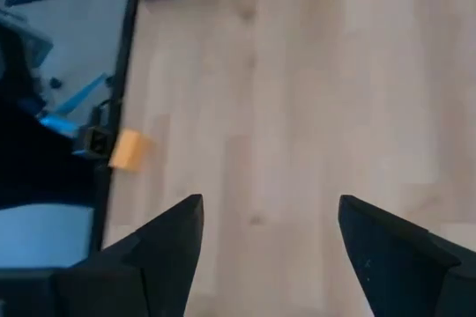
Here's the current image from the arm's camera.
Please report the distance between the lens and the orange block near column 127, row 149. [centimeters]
44.4 centimeters
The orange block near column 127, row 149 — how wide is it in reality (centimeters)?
4.8 centimeters
